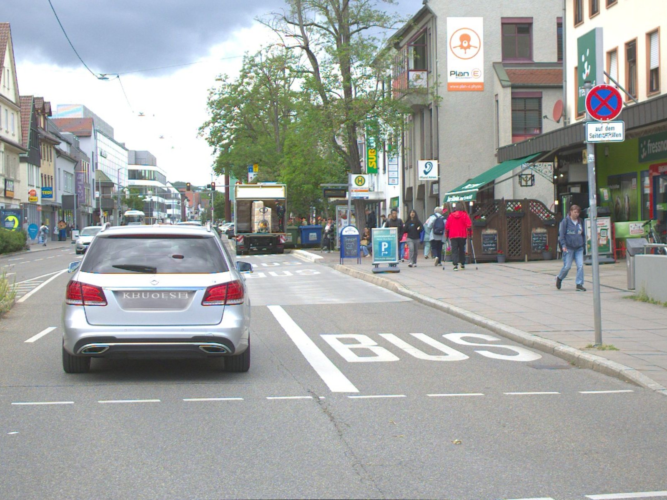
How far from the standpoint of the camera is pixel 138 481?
834cm

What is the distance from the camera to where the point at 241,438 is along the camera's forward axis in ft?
32.5

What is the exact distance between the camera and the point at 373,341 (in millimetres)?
18168

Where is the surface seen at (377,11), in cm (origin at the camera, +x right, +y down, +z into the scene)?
(181, -964, 5800)

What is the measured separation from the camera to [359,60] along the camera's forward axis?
59.0m

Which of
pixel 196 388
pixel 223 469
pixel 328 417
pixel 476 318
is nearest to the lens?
pixel 223 469

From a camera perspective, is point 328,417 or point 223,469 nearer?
point 223,469

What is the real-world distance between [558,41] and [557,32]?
372mm

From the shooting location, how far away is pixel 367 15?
5831 centimetres

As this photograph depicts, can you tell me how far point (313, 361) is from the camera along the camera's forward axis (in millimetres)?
15469

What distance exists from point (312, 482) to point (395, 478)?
1.81 ft

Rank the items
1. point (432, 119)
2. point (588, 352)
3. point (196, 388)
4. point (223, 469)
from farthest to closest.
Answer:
point (432, 119) → point (588, 352) → point (196, 388) → point (223, 469)

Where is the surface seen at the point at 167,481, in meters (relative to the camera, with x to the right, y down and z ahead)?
(-0.96, 1.33, 8.24)

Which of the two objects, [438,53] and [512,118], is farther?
[438,53]

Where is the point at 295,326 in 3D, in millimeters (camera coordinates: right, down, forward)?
(-551, 1101, 20597)

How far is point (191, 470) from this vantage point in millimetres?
8631

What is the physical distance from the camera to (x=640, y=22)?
4065 centimetres

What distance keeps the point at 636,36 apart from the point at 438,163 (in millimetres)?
18429

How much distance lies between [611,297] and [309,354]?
372 inches

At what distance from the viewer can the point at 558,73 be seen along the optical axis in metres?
58.3

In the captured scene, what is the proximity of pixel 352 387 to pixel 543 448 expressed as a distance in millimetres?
3520

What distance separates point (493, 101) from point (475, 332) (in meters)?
40.1

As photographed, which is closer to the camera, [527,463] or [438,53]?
[527,463]
